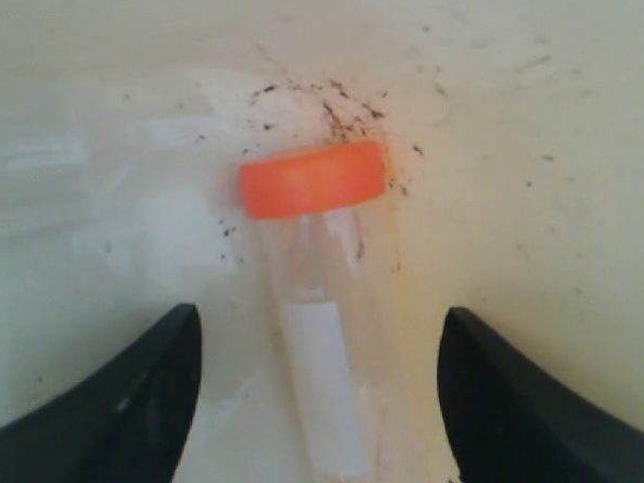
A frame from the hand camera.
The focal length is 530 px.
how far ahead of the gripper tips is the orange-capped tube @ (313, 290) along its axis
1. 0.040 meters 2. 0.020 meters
2
